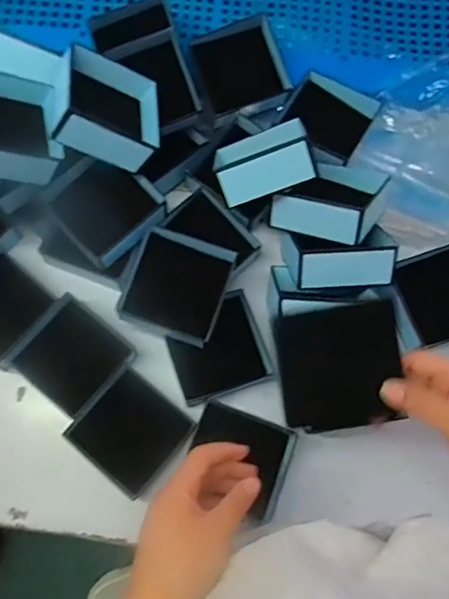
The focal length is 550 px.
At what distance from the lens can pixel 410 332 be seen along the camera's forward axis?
0.600m

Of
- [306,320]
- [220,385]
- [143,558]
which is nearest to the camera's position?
[143,558]

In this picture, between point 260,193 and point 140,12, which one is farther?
point 140,12

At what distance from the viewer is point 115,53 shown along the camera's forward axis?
0.675 m

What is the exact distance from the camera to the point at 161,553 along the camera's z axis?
0.371 m

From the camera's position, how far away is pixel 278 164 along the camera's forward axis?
0.535 meters

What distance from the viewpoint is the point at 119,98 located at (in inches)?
22.65

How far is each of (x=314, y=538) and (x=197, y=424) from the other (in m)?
0.223

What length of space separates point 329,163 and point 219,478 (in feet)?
1.211

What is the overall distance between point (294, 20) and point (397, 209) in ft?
0.943

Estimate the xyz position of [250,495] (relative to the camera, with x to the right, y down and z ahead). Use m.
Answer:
(0.018, 0.145, 0.406)

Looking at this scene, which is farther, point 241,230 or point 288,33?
point 288,33

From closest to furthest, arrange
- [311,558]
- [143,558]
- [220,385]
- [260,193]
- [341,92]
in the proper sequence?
[311,558]
[143,558]
[260,193]
[220,385]
[341,92]

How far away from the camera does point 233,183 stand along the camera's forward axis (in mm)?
546

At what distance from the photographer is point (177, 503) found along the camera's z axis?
1.269ft

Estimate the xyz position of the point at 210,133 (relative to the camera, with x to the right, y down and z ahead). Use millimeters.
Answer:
(-18, -198, 651)

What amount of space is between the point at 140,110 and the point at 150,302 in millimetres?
209

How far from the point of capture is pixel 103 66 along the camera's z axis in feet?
1.819

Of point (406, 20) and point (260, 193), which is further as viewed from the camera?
point (406, 20)

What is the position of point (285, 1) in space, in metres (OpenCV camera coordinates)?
(0.078, -0.391, 0.724)

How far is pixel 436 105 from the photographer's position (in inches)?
25.91

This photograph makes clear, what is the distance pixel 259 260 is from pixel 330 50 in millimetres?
306

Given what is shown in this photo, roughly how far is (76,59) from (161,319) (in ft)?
0.928
